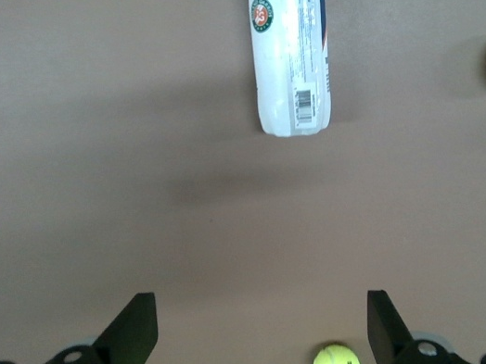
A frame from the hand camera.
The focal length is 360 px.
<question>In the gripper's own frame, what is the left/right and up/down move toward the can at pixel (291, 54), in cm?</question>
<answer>Right by 1.8 centimeters; up by 14.3 centimeters.</answer>
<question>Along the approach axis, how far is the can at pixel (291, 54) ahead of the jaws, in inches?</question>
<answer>7.3 inches.</answer>
